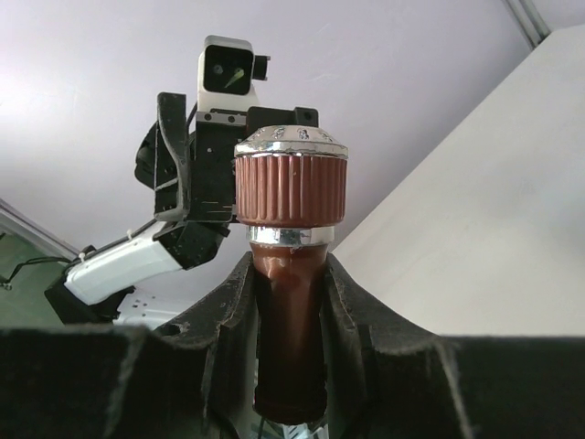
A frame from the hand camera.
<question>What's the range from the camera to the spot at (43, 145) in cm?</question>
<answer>Roughly 67.9 cm from the viewpoint.</answer>
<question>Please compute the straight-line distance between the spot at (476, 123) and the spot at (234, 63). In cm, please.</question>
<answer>Around 57.1 cm.</answer>
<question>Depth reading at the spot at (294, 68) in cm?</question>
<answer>Close to 71.4 cm.</answer>
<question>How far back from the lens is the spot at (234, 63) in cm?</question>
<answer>It's roughly 30.3 cm from the lens.</answer>
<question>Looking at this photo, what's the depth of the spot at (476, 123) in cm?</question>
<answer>Estimated at 69.8 cm.</answer>
